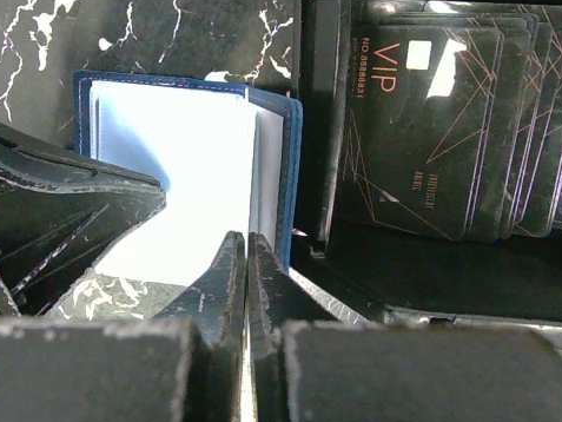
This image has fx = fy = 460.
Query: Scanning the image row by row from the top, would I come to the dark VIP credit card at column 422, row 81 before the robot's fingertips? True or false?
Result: True.
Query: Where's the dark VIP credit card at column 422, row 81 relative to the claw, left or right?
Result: Right.
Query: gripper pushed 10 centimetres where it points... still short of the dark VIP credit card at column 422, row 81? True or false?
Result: False.
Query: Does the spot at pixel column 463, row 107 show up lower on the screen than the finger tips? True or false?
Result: False.
